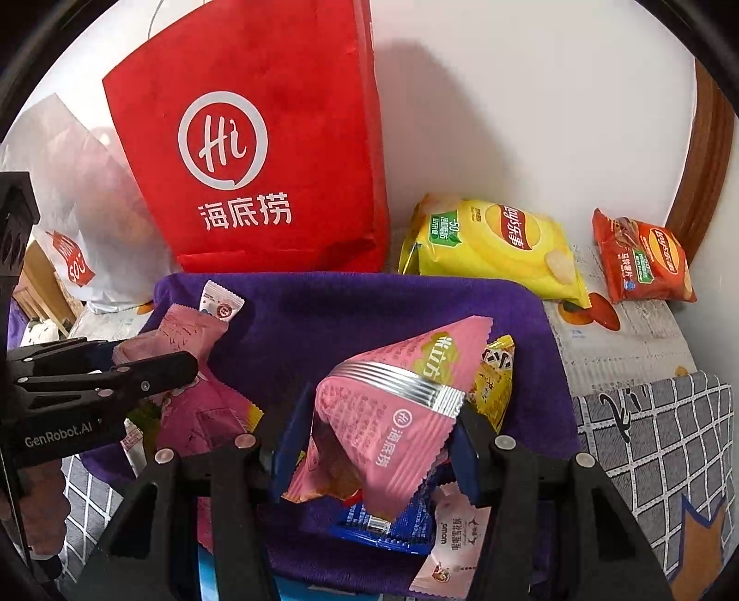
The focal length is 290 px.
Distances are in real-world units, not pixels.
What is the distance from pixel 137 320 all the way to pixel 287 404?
1.030ft

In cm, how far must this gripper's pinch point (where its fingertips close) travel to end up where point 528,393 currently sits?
9.8

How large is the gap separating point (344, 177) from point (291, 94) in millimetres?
71

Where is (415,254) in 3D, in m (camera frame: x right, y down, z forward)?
(0.034, -0.050, 0.235)

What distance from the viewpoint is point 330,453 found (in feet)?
0.324

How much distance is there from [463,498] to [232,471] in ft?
0.394

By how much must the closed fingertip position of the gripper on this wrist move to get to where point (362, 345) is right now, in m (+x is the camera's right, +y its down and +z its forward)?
(-0.011, -0.013, 0.087)

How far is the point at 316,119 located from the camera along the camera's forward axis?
0.146 meters

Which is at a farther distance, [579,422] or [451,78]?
[451,78]

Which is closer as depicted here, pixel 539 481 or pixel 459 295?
pixel 539 481

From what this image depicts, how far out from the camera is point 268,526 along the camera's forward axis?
127 millimetres

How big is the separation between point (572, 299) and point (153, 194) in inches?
16.06

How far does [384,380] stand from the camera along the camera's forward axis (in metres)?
0.090

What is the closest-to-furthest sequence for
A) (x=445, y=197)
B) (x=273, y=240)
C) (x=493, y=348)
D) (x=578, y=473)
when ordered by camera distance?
1. (x=578, y=473)
2. (x=493, y=348)
3. (x=273, y=240)
4. (x=445, y=197)

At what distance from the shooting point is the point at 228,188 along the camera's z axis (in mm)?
190

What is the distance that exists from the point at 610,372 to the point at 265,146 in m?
0.326

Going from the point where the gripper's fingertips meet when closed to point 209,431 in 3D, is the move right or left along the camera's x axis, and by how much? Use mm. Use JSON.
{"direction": "left", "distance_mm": 86}

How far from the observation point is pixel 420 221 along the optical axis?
25.3 centimetres

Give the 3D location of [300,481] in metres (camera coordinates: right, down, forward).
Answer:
(-0.034, 0.075, 0.109)

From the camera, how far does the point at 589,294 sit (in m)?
0.246

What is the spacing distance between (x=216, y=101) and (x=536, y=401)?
0.291 m

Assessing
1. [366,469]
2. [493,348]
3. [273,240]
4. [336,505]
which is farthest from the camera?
[273,240]

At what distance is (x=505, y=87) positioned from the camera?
20.1 centimetres

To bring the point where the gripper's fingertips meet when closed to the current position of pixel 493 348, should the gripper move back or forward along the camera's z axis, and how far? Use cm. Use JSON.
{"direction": "forward", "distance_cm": 4.0}

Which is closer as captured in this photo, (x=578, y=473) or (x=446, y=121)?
(x=578, y=473)

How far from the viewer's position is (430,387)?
0.087 meters

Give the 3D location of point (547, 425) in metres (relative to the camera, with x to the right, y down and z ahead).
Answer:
(0.099, 0.064, 0.134)
